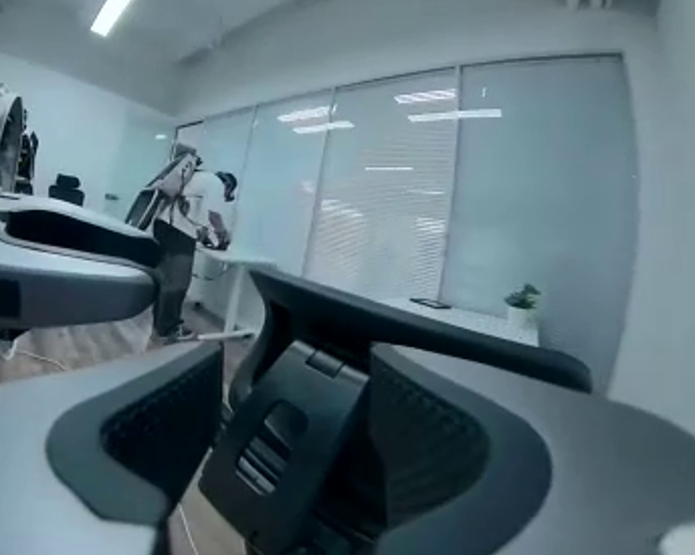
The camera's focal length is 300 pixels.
The z-distance from the camera to the surface at x=461, y=212 is 203 centimeters.
In this image, the depth of the surface at x=148, y=279 is roughly 12 centimeters.
The distance between the lens and the surface at x=213, y=71 is 372 centimeters.
